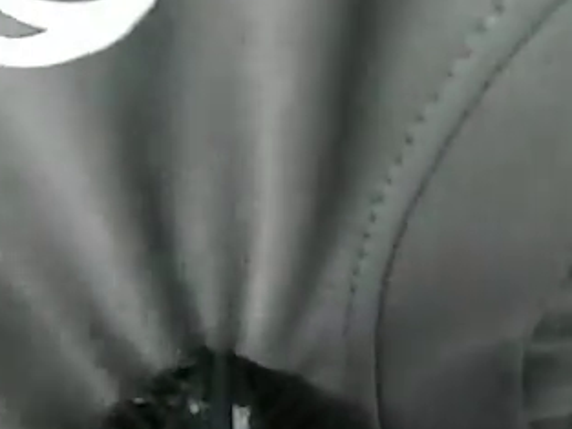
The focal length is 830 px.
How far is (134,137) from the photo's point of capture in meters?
0.10

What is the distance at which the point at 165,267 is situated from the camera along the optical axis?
116 millimetres

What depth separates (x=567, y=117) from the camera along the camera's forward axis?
0.309 ft

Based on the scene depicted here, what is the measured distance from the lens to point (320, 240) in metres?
0.11

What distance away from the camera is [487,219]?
0.10 metres

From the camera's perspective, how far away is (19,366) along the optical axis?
128mm

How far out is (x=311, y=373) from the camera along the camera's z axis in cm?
12.0

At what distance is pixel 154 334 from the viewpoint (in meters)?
0.12
